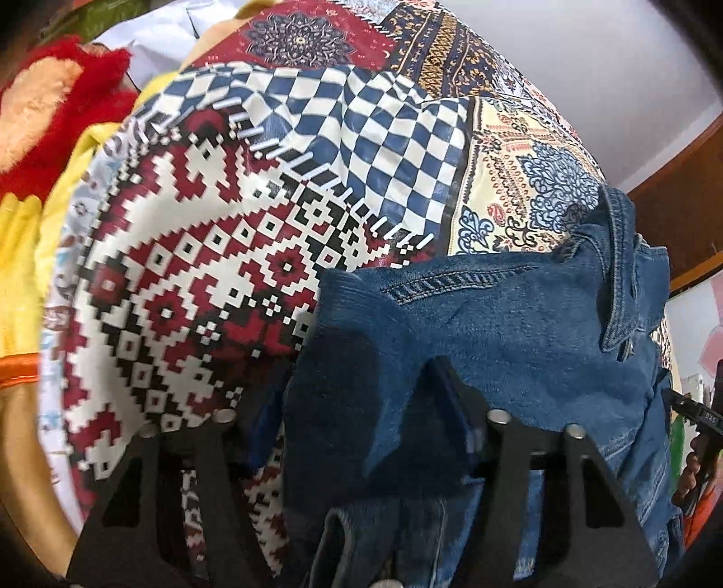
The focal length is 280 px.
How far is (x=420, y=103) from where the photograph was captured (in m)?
0.166

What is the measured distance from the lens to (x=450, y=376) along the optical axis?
0.098 meters

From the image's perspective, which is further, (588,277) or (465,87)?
(465,87)

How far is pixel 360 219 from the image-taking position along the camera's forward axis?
14.6cm

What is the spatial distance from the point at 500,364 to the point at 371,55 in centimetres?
32.3

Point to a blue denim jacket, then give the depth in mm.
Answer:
(520,326), 126 mm

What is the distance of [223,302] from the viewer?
0.106 meters

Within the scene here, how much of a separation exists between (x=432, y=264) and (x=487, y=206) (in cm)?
6.9

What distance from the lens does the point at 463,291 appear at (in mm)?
140

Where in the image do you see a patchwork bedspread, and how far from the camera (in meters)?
[204,253], 0.099 meters

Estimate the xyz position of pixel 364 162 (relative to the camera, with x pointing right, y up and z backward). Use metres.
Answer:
(0.002, 0.075, -0.150)

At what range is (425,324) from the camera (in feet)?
0.420

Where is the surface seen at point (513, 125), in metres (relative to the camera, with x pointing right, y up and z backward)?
(0.139, 0.152, -0.194)

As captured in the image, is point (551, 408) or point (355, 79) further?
point (355, 79)

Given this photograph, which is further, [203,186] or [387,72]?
[387,72]

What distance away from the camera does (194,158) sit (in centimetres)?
8.7

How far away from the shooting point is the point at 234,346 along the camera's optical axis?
4.28 inches

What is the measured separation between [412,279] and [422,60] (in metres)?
0.301

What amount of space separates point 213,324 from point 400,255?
4.14 inches
